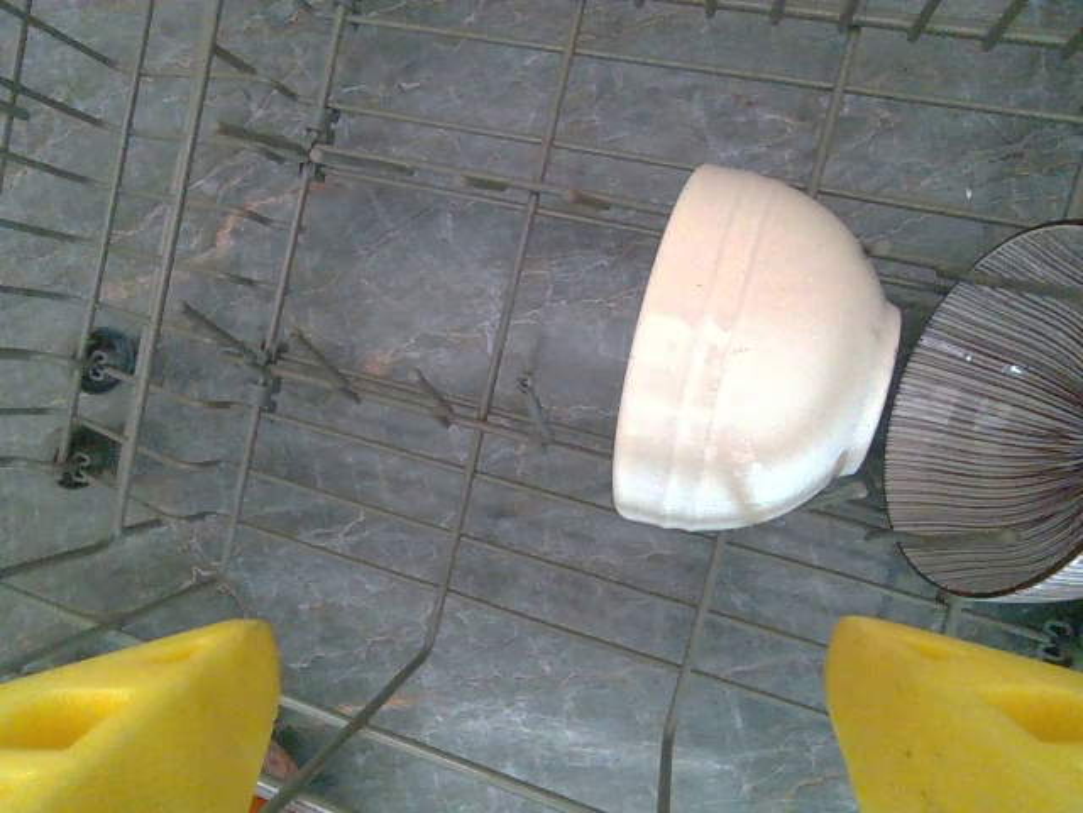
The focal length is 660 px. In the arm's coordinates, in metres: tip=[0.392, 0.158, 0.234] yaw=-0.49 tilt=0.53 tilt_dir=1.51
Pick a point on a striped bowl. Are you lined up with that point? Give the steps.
Striped bowl: pixel (997, 425)
Going straight down, the gripper lands at: (634, 528)
Offset right in the picture ~ 0.120 m
Offset up in the picture ~ 0.030 m
Picture right, in the arm's axes = (cos(yaw), sin(yaw)) = (cos(-0.49), sin(-0.49)) = (0.882, -0.471)
Picture up, in the arm's axes = (-sin(yaw), cos(yaw)) = (0.471, 0.882)
Move = offset right * picture right + offset up * picture up = 0.120 * (0.882, -0.471) + 0.030 * (0.471, 0.882) = (0.120, -0.030) m
New position = tip + move = (0.392, 0.158) + (0.120, -0.030) = (0.512, 0.128) m
Length of the move = sqrt(0.120**2 + (-0.030)**2) = 0.124 m
Lined up (within 0.02 m)? 0.124 >= 0.02, so no
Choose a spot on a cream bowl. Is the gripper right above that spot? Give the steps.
Cream bowl: pixel (753, 349)
Going straight down, the gripper lands at: (634, 528)
Offset right in the picture ~ 0.033 m
Offset up in the picture ~ 0.049 m
Picture right, in the arm's axes = (cos(yaw), sin(yaw)) = (cos(-0.49), sin(-0.49)) = (0.882, -0.471)
Picture up, in the arm's axes = (-sin(yaw), cos(yaw)) = (0.471, 0.882)
Move = offset right * picture right + offset up * picture up = 0.033 * (0.882, -0.471) + 0.049 * (0.471, 0.882) = (0.052, 0.028) m
New position = tip + move = (0.392, 0.158) + (0.052, 0.028) = (0.444, 0.186) m
Length of the move = sqrt(0.052**2 + 0.028**2) = 0.059 m
Lined up (within 0.02 m)? 0.059 >= 0.02, so no
